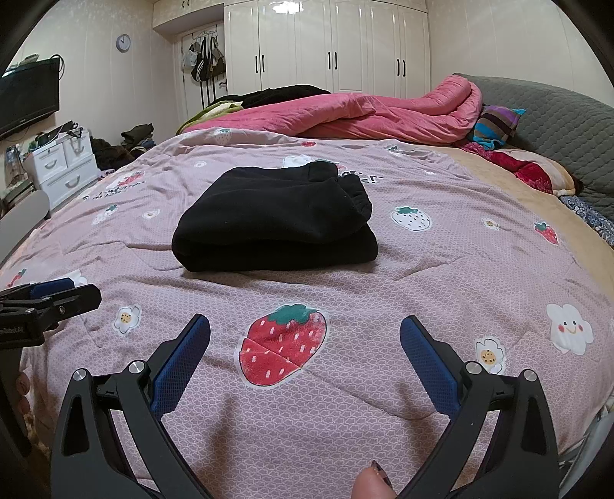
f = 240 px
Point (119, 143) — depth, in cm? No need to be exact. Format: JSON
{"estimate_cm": 162}
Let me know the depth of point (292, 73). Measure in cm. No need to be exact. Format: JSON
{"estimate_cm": 205}
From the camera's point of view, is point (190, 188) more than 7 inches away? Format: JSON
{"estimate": true}
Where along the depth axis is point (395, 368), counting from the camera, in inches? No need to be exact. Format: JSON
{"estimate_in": 5}
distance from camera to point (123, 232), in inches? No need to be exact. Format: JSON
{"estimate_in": 12}
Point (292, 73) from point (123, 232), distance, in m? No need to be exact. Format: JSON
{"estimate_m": 2.62}
